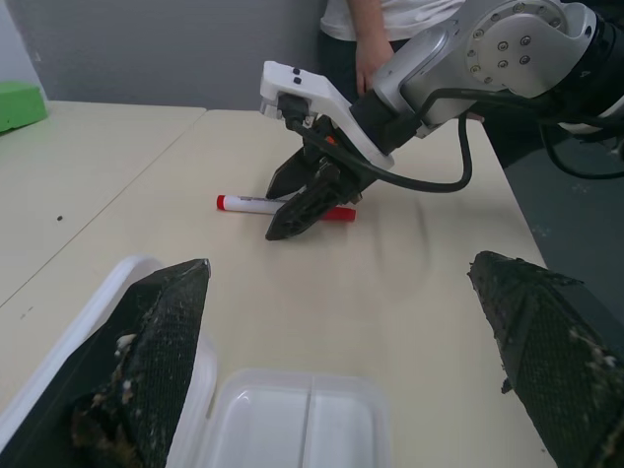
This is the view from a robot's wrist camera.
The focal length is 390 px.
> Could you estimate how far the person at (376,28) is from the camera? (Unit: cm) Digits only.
81
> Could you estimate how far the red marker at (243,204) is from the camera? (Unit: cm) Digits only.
36
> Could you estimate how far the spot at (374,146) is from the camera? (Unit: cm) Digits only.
28
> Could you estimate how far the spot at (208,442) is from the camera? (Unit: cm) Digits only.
19
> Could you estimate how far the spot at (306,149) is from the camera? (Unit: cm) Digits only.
32
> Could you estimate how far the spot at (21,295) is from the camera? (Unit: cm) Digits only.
29
